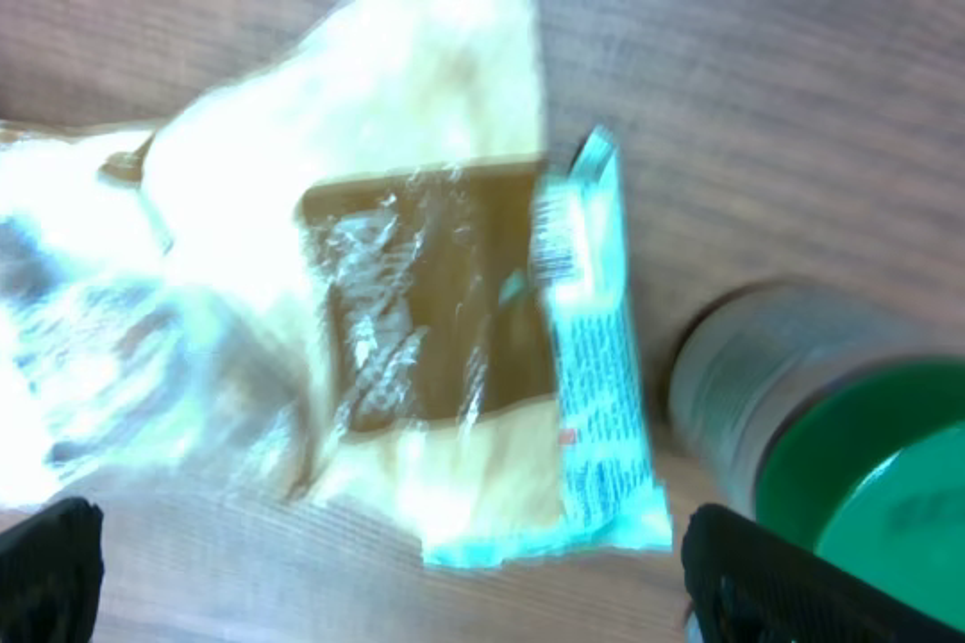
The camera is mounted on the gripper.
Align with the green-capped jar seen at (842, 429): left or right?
Going by the photo, right.
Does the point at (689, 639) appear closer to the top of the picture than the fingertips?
No.
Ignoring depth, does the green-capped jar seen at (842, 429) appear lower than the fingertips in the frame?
No.
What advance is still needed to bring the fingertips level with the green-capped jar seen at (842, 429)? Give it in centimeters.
Close to 2.8 cm.
